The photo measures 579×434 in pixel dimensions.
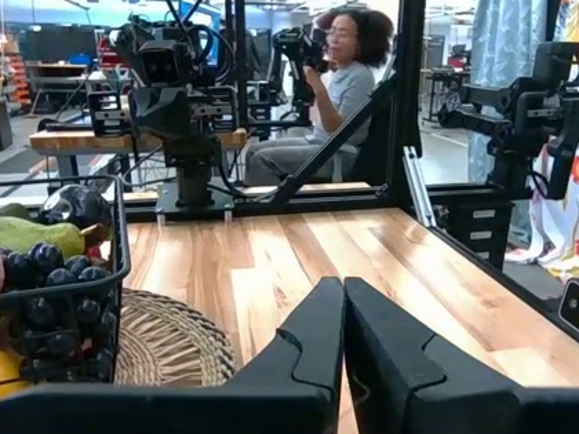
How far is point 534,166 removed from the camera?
827 mm

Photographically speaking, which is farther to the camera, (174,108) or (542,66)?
(542,66)

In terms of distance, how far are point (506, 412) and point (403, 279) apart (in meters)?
0.52

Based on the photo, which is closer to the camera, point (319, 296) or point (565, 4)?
point (319, 296)

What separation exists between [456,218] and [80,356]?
690 mm

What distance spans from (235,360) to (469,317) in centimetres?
24.3

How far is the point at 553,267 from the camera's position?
2051 mm

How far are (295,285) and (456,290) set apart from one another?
188mm

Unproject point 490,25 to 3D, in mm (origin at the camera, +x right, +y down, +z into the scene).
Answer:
(1176, -1123, 2559)

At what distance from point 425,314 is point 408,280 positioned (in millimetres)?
79

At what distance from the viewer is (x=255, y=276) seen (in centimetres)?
54.8

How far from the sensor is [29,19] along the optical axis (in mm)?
4559

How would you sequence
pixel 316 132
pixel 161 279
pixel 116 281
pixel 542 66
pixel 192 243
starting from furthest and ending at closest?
pixel 316 132 > pixel 542 66 > pixel 192 243 > pixel 161 279 > pixel 116 281

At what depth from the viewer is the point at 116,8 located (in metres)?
4.69

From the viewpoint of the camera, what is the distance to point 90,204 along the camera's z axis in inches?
16.71

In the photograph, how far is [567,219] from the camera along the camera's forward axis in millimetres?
2060

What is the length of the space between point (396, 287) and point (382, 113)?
35.4 cm

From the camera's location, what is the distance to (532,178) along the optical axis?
2.701 feet

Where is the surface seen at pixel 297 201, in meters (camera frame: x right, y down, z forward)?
(0.014, -0.026, 0.776)

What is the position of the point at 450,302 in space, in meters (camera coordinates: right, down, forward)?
(0.178, 0.094, 0.484)

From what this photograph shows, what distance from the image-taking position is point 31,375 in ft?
0.91

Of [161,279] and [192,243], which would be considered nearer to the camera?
[161,279]

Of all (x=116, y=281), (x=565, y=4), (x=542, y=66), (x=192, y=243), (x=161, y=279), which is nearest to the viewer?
(x=116, y=281)
